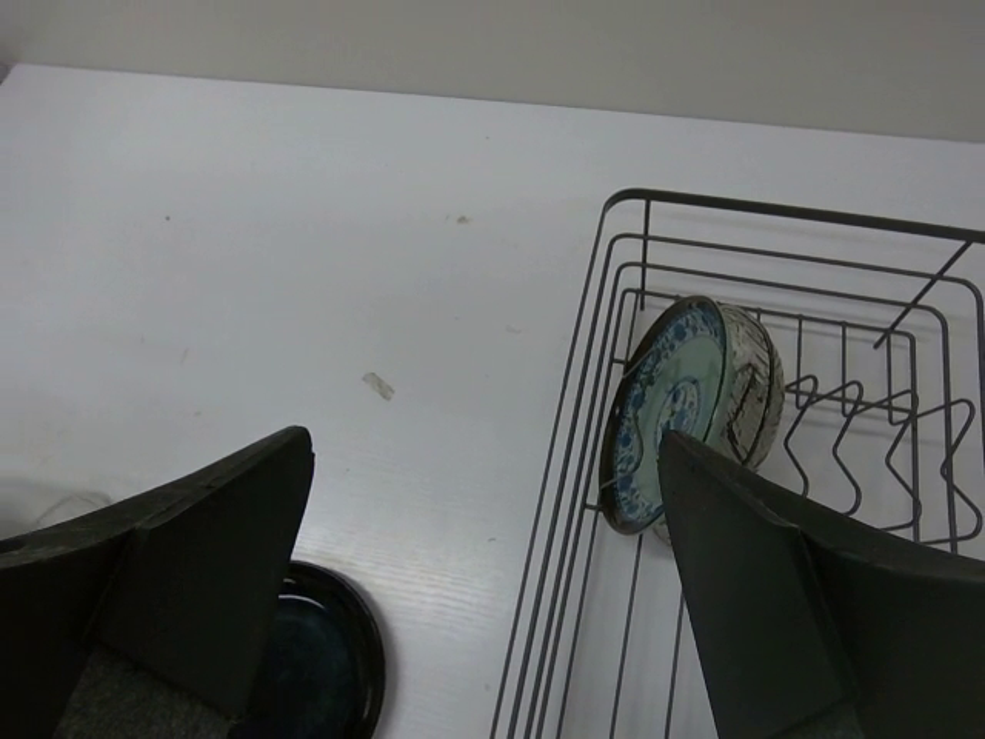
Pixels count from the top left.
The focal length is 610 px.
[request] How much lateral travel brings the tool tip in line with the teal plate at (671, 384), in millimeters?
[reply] Right: 110 millimeters
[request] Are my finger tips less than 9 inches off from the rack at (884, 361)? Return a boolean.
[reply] False
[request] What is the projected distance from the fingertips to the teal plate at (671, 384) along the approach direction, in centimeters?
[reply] 15.8 centimeters
